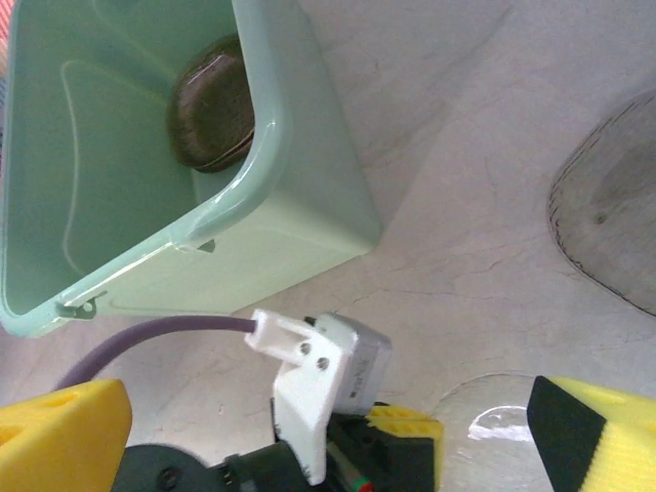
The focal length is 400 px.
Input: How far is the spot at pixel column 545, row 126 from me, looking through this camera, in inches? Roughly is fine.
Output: 12
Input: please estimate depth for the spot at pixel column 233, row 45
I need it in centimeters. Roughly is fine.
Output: 45
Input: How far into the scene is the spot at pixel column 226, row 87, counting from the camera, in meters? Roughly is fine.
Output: 0.46
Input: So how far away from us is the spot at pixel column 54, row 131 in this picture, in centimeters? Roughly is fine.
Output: 36
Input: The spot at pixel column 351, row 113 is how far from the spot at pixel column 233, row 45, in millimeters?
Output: 166
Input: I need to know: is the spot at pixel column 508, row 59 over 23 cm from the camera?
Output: Yes
